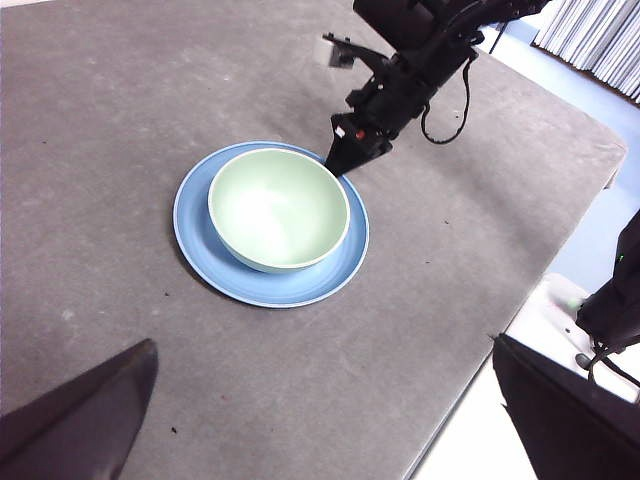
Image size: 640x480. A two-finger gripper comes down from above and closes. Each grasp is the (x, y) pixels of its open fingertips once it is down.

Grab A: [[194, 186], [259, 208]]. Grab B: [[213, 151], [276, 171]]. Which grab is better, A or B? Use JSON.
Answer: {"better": "A", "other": "finger_hits_object"}

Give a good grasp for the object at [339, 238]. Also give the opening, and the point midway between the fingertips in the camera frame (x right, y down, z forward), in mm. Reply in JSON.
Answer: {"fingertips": [[288, 231], [350, 245]], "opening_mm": 70, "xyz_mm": [-8, -2, 494]}

